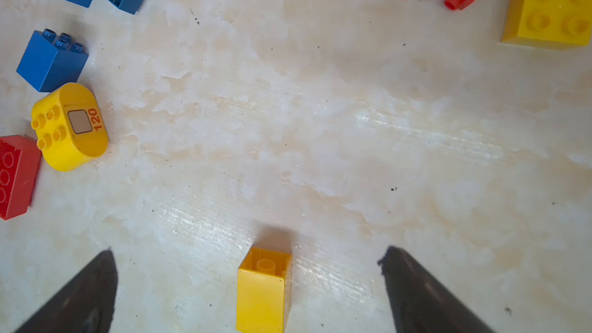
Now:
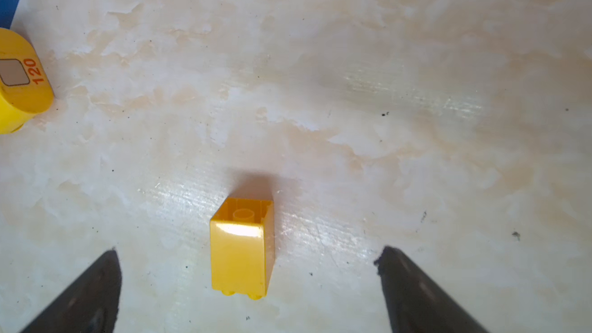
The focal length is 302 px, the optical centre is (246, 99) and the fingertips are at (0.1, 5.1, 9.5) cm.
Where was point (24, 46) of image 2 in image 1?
[89, 98]
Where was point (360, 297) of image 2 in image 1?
out of view
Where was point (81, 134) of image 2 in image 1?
[128, 175]
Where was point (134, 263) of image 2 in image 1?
[163, 296]
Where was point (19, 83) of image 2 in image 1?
[84, 131]
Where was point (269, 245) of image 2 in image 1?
[286, 295]
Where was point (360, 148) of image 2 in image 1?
[371, 216]
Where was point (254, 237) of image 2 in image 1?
[275, 286]
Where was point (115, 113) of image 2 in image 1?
[159, 161]
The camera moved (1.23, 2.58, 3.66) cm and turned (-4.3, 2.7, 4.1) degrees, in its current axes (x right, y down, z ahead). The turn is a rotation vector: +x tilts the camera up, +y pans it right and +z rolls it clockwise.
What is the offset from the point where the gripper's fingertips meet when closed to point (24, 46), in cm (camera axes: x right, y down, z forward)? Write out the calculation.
Same point in image 1: (89, 98)
Lens distortion: small
With the camera's turn undone = (89, 98) rotated by (4.3, -2.7, -4.1) degrees = (70, 87)
Shift in x = 70 - 24 = 46 px
Pixels from centre = 70 - 246 = -176 px
Depth = (focal length * move right - pixels from centre * move ahead) / shift = (302 * 1.23 - (-176) * 3.66) / 46 = (371.46 - (-644.16)) / 46 = 1015.62 / 46 = 22.1 cm
Right of the camera ≈ -16.3 cm
Down from the camera ≈ -3.6 cm
From the fingertips = (right, down, depth) - fingertips = (-16.3, -3.6, 22.1) - (0.1, 5.1, 9.5) = (-16.4, -8.7, 12.6) cm
Between the fingers? no
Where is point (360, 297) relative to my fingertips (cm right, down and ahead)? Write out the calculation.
Same point in image 1: out of view, so can't triangulate
Estimated depth ≈ 18.5 cm
Right of the camera ≈ 7.0 cm
Down from the camera ≈ 11.3 cm
From the fingertips = (right, down, depth) - fingertips = (7.0, 11.3, 18.5) - (0.1, 5.1, 9.5) = (6.9, 6.2, 9.0) cm
Between the fingers? no
